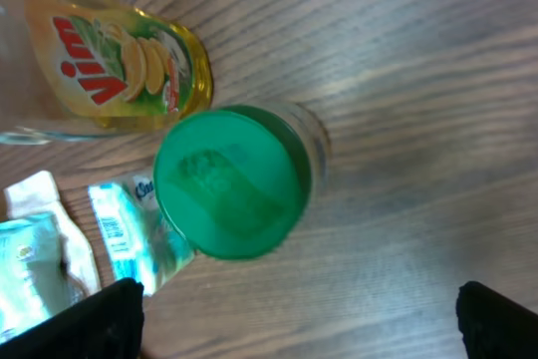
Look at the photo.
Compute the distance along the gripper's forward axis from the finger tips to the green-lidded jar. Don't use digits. five centimetres
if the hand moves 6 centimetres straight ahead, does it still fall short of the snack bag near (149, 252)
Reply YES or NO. YES
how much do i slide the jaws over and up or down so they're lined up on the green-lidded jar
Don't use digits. left by three centimetres; up by two centimetres
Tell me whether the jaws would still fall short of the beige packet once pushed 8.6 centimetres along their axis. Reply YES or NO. YES
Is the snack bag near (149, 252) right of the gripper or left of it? left
